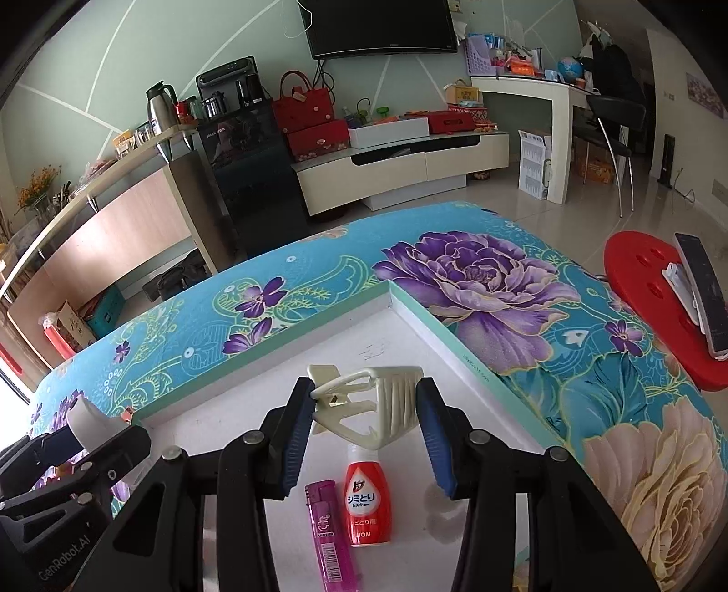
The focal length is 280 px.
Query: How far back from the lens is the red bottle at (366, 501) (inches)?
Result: 5.1 inches
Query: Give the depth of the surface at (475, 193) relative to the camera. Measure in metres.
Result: 1.437 metres
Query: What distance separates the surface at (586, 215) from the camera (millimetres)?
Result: 1147 millimetres
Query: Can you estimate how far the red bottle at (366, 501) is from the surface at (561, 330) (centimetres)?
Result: 20.6 centimetres
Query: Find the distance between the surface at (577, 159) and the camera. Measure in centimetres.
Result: 147.0 centimetres
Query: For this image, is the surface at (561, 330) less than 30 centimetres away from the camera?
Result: yes
